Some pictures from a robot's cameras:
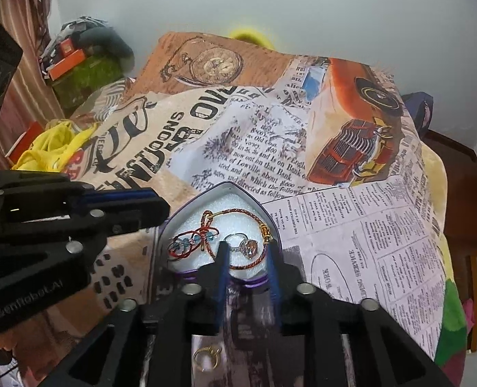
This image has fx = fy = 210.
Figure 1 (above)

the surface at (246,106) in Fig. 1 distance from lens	27.0 cm
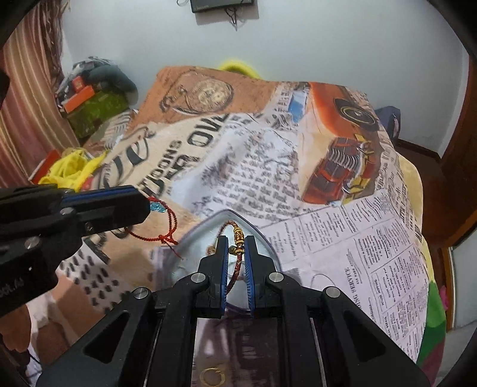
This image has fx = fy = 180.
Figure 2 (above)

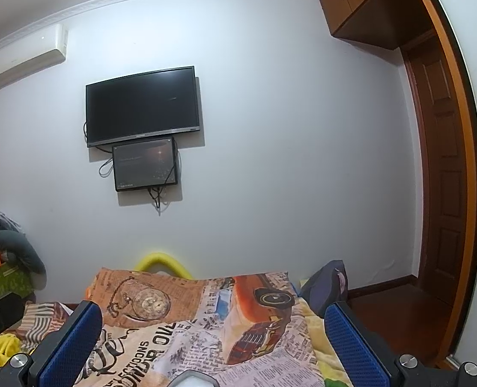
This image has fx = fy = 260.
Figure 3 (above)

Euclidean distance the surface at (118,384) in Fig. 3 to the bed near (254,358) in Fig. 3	29.7 cm
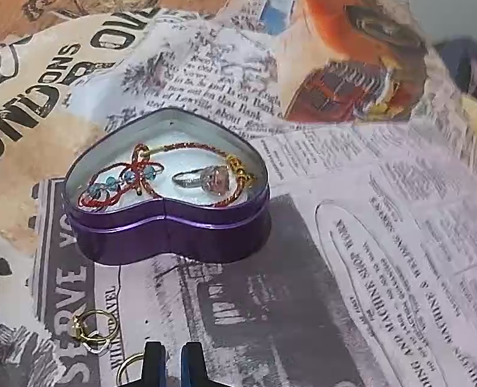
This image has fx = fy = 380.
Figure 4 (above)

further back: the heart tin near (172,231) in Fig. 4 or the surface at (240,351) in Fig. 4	The heart tin near (172,231) in Fig. 4
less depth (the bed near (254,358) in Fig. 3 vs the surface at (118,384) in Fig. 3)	The surface at (118,384) in Fig. 3
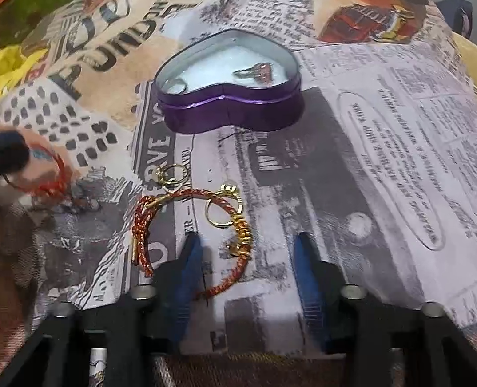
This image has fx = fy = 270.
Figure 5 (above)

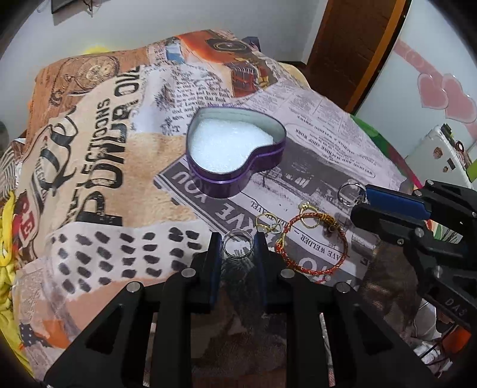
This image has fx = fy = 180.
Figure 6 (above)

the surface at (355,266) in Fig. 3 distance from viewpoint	183.7 cm
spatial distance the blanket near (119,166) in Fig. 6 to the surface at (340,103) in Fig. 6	203.9 cm
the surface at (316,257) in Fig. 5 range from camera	9.9 cm
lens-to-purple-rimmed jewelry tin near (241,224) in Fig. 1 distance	18.4 cm
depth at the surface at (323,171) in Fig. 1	24.3 cm
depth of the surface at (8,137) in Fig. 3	143.0 cm
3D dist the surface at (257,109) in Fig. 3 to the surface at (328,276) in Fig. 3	116.0 cm
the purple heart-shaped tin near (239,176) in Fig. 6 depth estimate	15.1 cm
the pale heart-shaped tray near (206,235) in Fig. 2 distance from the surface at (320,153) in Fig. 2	20.1 cm
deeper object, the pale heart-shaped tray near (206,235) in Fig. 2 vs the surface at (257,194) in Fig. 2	The surface at (257,194) in Fig. 2
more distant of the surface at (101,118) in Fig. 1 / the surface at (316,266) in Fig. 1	The surface at (101,118) in Fig. 1
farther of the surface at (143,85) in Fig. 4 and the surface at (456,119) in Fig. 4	The surface at (456,119) in Fig. 4
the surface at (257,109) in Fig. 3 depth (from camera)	168.4 cm
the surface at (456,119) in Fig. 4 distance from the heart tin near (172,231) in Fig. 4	32.9 cm
